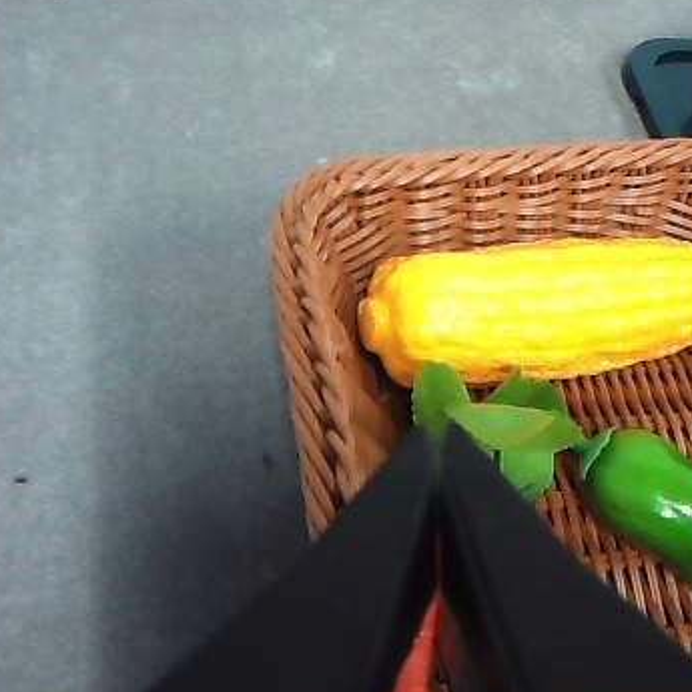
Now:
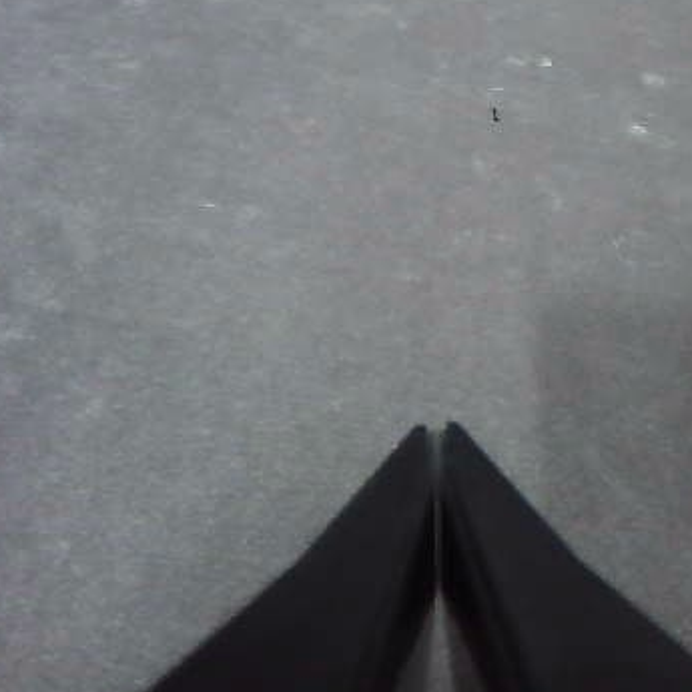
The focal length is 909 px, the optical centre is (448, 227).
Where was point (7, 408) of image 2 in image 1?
out of view
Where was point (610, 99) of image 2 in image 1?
out of view
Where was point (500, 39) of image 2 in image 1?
out of view
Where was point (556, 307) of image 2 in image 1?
[119, 234]
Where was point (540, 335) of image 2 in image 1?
[99, 275]
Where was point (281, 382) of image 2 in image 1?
out of view
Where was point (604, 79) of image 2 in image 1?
out of view
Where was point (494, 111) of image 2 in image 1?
out of view
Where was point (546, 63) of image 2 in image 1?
out of view
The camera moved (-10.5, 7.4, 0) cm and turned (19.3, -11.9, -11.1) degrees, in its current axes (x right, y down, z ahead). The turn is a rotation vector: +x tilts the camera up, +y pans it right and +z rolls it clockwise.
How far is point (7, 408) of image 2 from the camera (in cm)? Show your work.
In image 1: out of view, so can't triangulate
Depth by eye ~ 27.1 cm
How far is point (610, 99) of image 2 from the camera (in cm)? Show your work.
In image 1: out of view, so can't triangulate
Depth by eye ~ 52.8 cm
